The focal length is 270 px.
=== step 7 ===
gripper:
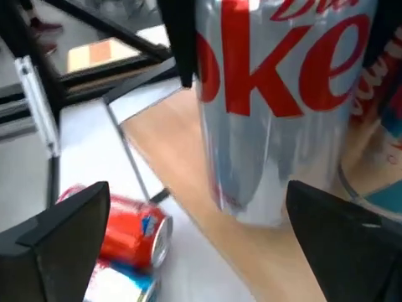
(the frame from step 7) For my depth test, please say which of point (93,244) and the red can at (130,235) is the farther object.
red can at (130,235)
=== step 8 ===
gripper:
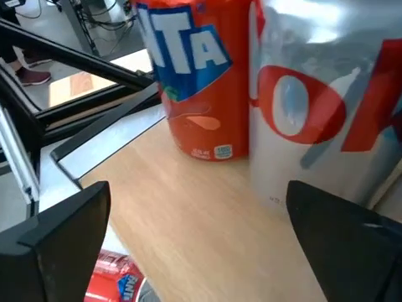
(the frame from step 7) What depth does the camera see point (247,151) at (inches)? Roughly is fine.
4
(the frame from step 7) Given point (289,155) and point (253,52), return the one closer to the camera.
point (253,52)
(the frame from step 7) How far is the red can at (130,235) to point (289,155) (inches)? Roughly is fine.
8
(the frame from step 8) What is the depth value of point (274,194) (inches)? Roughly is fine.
6
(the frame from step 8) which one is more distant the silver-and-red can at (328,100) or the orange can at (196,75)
orange can
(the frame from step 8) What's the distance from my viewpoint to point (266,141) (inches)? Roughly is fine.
5
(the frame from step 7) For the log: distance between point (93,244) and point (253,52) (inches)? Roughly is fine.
3
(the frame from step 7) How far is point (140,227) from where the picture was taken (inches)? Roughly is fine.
10
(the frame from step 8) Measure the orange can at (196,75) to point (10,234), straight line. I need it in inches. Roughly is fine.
4
